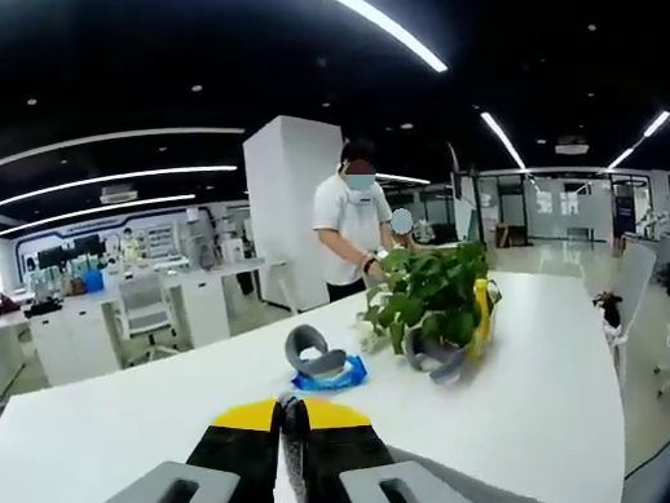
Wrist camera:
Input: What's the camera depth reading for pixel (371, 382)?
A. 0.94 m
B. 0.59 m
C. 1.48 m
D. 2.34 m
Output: B. 0.59 m
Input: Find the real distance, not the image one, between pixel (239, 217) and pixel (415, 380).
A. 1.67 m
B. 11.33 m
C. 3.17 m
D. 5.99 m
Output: D. 5.99 m
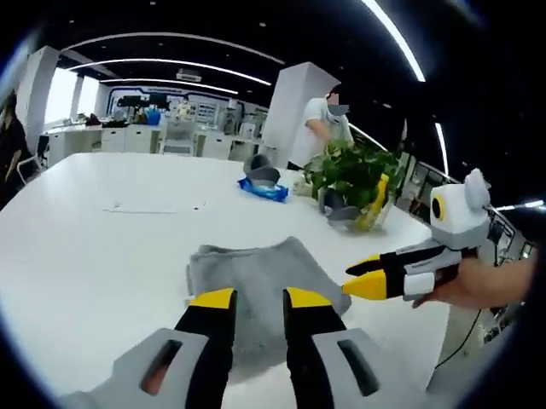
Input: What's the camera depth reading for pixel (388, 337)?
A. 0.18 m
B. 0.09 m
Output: A. 0.18 m
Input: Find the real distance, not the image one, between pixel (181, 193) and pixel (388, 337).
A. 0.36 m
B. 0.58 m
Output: B. 0.58 m
